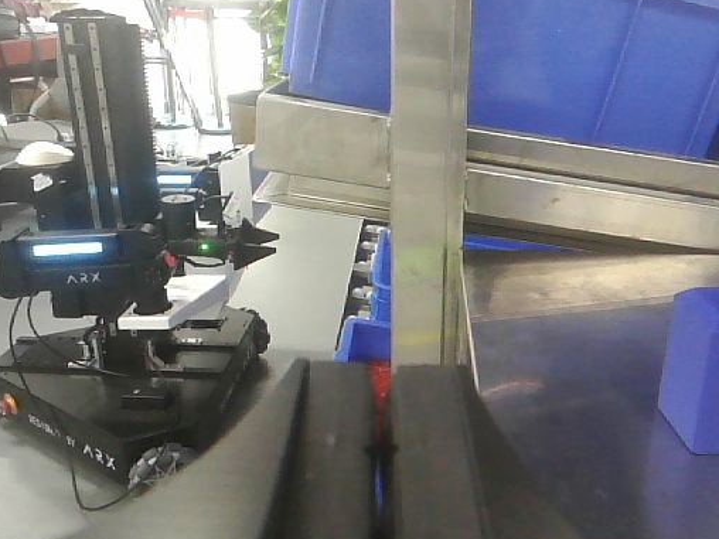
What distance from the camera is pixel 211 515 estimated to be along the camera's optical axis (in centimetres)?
7.1

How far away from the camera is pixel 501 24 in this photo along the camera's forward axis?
0.66 metres

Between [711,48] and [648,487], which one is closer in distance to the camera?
[648,487]

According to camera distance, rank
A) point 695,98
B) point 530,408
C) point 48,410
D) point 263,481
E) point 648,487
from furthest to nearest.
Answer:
point 48,410 > point 695,98 > point 530,408 > point 648,487 > point 263,481

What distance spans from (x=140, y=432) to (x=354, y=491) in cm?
158.1

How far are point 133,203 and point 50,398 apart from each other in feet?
1.82

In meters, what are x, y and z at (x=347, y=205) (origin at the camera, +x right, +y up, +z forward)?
(-0.011, 0.061, 0.664)

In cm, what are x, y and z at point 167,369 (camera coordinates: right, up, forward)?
(-47.6, -24.9, 175.7)

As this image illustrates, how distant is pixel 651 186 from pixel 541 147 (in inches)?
4.37

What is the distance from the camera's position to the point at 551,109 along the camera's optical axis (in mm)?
696

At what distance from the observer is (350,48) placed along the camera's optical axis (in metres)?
0.66

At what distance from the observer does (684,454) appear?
34.2cm

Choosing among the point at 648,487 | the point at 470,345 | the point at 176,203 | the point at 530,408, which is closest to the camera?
the point at 648,487

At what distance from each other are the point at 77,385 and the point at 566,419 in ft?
5.09

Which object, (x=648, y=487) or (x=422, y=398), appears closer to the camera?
(x=422, y=398)

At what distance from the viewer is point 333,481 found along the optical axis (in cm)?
8.4

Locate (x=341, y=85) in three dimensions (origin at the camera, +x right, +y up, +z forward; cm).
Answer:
(-1.7, 17.7, 66.9)

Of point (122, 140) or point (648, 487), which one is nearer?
point (648, 487)

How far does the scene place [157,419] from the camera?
1595mm

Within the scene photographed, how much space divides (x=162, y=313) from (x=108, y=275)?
11.9 centimetres

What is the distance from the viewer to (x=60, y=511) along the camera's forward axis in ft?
4.95

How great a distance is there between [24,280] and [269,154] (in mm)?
821

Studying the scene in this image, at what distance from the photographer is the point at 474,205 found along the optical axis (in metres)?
0.61
